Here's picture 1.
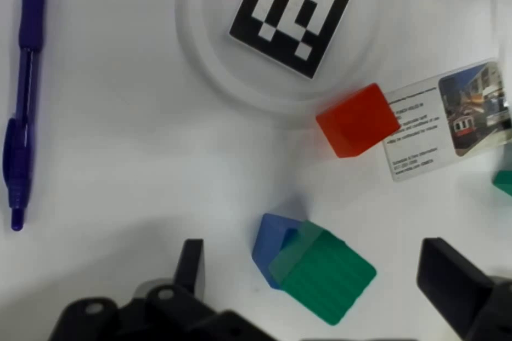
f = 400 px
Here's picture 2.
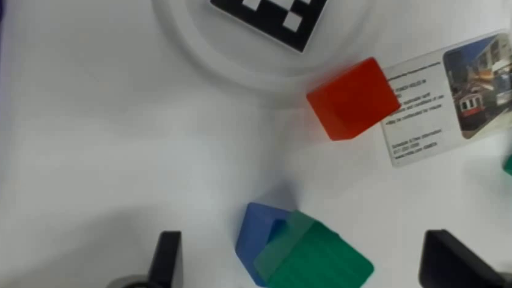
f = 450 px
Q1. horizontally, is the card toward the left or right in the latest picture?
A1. Right

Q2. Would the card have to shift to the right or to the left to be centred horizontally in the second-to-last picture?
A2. Left

